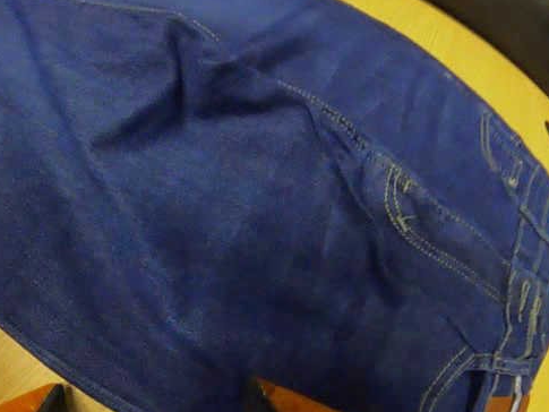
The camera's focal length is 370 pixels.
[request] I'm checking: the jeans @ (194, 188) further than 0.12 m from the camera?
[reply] Yes
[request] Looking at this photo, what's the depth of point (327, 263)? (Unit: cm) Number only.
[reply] 17.5
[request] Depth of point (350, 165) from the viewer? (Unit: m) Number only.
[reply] 0.203
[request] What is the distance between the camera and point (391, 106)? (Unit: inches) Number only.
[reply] 9.6
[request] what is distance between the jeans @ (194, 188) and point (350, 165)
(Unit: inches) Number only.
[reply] 3.5
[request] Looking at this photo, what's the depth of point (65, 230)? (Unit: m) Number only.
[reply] 0.140
